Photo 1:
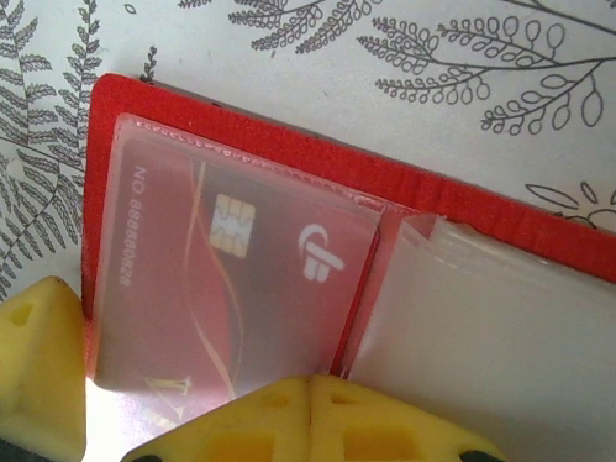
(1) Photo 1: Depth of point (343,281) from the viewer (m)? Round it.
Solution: 0.09
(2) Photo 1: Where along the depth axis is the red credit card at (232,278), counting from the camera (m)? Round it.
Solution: 0.10
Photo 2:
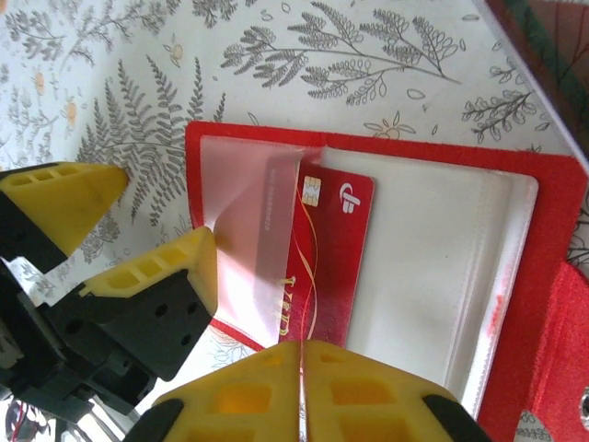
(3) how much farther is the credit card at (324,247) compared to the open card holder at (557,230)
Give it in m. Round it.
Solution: 0.04
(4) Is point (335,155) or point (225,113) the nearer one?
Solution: point (335,155)
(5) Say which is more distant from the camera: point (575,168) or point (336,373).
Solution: point (575,168)
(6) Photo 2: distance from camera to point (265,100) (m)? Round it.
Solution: 0.16
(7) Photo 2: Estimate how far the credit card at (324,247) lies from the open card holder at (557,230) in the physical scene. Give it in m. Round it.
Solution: 0.08
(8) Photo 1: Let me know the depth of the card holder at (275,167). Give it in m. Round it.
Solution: 0.09
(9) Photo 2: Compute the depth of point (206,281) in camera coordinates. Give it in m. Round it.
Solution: 0.16
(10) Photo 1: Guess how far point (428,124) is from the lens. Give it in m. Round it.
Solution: 0.08
